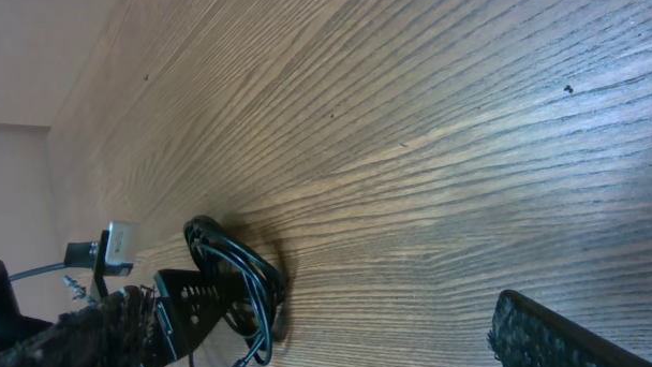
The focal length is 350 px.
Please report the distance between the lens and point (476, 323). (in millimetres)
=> Around 205 millimetres.
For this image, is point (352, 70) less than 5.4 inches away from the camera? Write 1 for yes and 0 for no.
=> 0
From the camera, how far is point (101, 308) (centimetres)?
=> 7.5 centimetres or so.
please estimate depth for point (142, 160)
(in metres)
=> Looks like 0.507 metres.
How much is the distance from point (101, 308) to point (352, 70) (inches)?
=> It comes to 8.6 inches.
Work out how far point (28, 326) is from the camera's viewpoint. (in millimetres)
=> About 232 millimetres from the camera.
